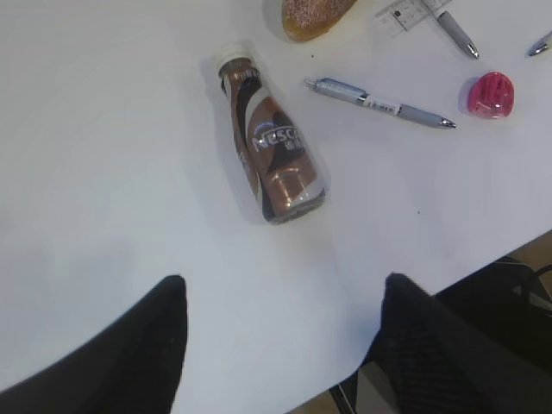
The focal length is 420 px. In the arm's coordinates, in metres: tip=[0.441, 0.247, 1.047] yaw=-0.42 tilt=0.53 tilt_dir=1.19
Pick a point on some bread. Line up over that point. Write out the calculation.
Bread: at (307, 19)
Going straight down, the gripper lands at: (287, 274)
Gap right in the image ≈ 0.018 m
Gap up in the image ≈ 0.230 m
Image right, in the arm's axes = (cos(yaw), sin(yaw)) = (cos(-0.42), sin(-0.42)) = (0.913, -0.408)
Image up, in the arm's axes = (-sin(yaw), cos(yaw)) = (0.408, 0.913)
Move = gap right * image right + gap up * image up = 0.018 * (0.913, -0.408) + 0.230 * (0.408, 0.913) = (0.110, 0.203) m
Target = tip + move = (0.441, 0.247) + (0.110, 0.203) = (0.551, 0.450) m
Distance to move = sqrt(0.110^2 + 0.203^2) = 0.231 m
Lined up already (within 0.02 m)? 0.231 >= 0.02, so no
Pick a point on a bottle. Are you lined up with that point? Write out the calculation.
Bottle: at (286, 183)
Going straight down, the gripper lands at: (287, 274)
Gap right in the image ≈ 0.000 m
Gap up in the image ≈ 0.074 m
Image right, in the arm's axes = (cos(yaw), sin(yaw)) = (cos(-0.42), sin(-0.42)) = (0.913, -0.408)
Image up, in the arm's axes = (-sin(yaw), cos(yaw)) = (0.408, 0.913)
Move = gap right * image right + gap up * image up = 0.000 * (0.913, -0.408) + 0.074 * (0.408, 0.913) = (0.030, 0.068) m
Target = tip + move = (0.441, 0.247) + (0.030, 0.068) = (0.471, 0.315) m
Distance to move = sqrt(0.030^2 + 0.068^2) = 0.074 m
Lined up (within 0.02 m)? 0.074 >= 0.02, so no
